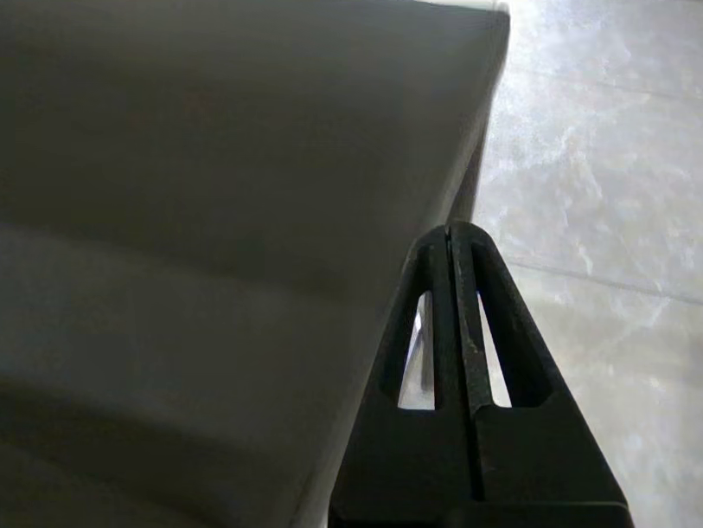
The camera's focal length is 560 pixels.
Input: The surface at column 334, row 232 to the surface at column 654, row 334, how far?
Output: 82.4 centimeters
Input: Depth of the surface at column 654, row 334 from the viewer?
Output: 86.2 centimeters
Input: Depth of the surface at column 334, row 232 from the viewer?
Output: 22.0 centimeters
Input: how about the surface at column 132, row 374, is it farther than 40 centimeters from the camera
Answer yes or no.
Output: no
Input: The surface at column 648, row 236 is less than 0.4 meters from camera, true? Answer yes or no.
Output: no
